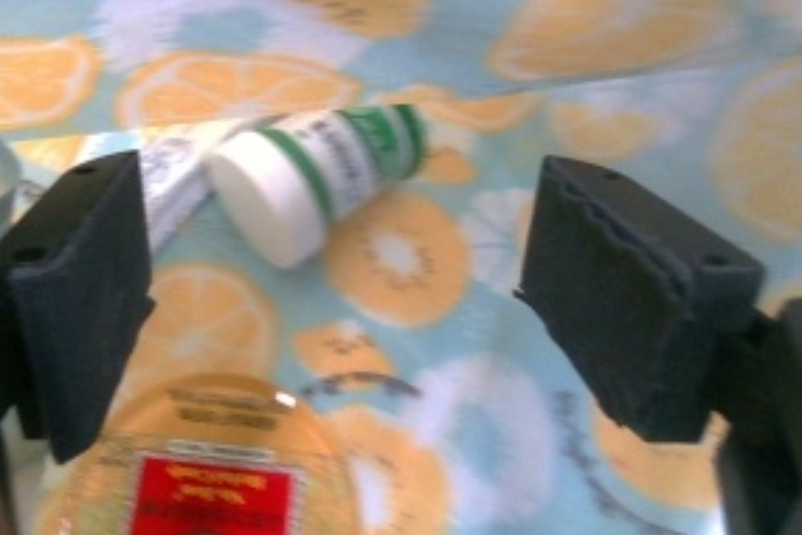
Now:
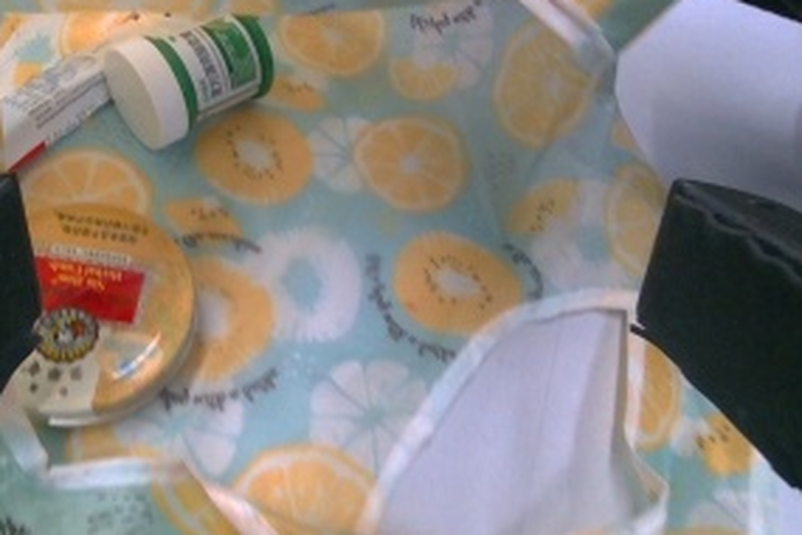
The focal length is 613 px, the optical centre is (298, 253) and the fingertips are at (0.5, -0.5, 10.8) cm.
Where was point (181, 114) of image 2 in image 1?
[314, 224]
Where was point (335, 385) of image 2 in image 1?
out of view
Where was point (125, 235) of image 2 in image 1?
[259, 417]
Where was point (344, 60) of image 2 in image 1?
[494, 110]
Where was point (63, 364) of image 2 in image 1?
out of view
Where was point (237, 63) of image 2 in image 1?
[387, 158]
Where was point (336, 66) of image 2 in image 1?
[482, 117]
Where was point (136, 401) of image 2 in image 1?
out of view
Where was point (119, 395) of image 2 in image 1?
out of view
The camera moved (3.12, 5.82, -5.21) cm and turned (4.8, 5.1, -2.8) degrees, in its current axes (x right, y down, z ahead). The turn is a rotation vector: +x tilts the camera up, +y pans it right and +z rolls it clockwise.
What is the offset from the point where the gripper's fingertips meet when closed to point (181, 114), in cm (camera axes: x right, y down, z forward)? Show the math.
Same point in image 1: (314, 224)
Lens distortion: small
Without the rotation = (314, 224) rotated by (-4.8, -5.1, 2.8) degrees = (260, 275)
Disparity in y = 275 − 114 = 161 px
Pixels from centre = 275 − 253 = 22 px
Depth = (focal length × move down − pixels from centre × move ahead) / disparity = (613 × 5.82 − 22 × (-5.21)) / 161 = (3567.66 − (-114.62)) / 161 = 3682.28 / 161 = 22.9 cm
Right of the camera = (x − centre x) × depth / focal length = (181 − 298) × 22.9 / 613 = -4.4 cm
Down from the camera = (y − centre y) × depth / focal length = (114 − 253) × 22.9 / 613 = -5.2 cm
Offset = (right, down, depth) − fingertips = (-4.4, -5.2, 22.9) − (0.5, -0.5, 10.8) = (-4.9, -4.7, 12.1) cm
Would closing now pinch that exact spot? no
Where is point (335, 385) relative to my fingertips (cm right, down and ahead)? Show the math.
Same point in image 1: out of view, so can't triangulate
Depth ≈ 20.5 cm
Right of the camera = (x − centre x) × depth / focal length = (335 − 298) × 20.5 / 613 = 1.2 cm
Down from the camera = (y − centre y) × depth / focal length = (385 − 253) × 20.5 / 613 = 4.4 cm
Offset = (right, down, depth) − fingertips = (1.2, 4.4, 20.5) − (0.5, -0.5, 10.8) = (0.7, 4.9, 9.7) cm
Would closing now pinch that exact spot? no
